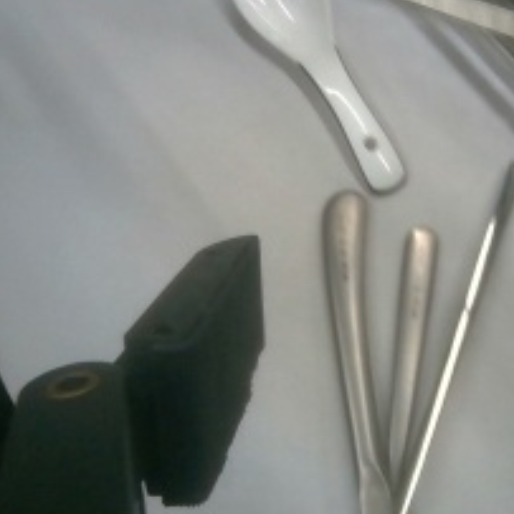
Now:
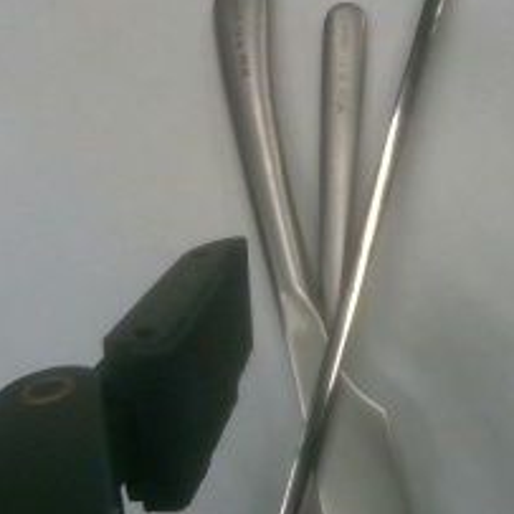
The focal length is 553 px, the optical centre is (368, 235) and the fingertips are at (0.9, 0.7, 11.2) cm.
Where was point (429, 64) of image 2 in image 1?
[483, 285]
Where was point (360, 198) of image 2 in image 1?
[424, 390]
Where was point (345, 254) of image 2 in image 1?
[409, 434]
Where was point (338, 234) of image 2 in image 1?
[404, 417]
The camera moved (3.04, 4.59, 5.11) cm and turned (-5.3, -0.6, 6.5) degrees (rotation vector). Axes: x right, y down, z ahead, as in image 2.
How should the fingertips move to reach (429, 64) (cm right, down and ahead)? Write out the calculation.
In image 1: (483, 285)
Lens distortion: small
Without the rotation = (483, 285) rotated by (5.3, 0.6, -6.5) degrees = (491, 220)
Shift in y = 220 - 64 = 156 px
Pixels from centre = 220 - 235 = -15 px
Depth = (focal length × move down - pixels from centre × move ahead) / shift = (553 × 4.59 - (-15) × 5.11) / 156 = (2538.27 - (-76.65)) / 156 = 2614.92 / 156 = 16.8 cm
Right of the camera = (x - centre x) × depth / focal length = (429 - 368) × 16.8 / 553 = 1.9 cm
Down from the camera = (y - centre y) × depth / focal length = (64 - 235) × 16.8 / 553 = -5.2 cm
Offset = (right, down, depth) - fingertips = (1.9, -5.2, 16.8) - (0.9, 0.7, 11.2) = (1.0, -5.9, 5.6) cm
Would the fingertips close on that exact spot? no
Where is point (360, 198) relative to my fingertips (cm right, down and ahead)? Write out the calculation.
In image 1: (424, 390)
Lens distortion: small
Without the rotation = (424, 390) rotated by (5.3, 0.6, -6.5) degrees = (443, 329)
Shift in y = 329 - 198 = 131 px
Pixels from centre = 329 - 235 = 94 px
Depth = (focal length × move down - pixels from centre × move ahead) / shift = (553 × 4.59 - 94 × 5.11) / 131 = (2538.27 - 480.34) / 131 = 2057.93 / 131 = 15.7 cm
Right of the camera = (x - centre x) × depth / focal length = (360 - 368) × 15.7 / 553 = -0.2 cm
Down from the camera = (y - centre y) × depth / focal length = (198 - 235) × 15.7 / 553 = -1.1 cm
Offset = (right, down, depth) - fingertips = (-0.2, -1.1, 15.7) - (0.9, 0.7, 11.2) = (-1.1, -1.8, 4.5) cm
Would the fingertips close on that exact spot? no
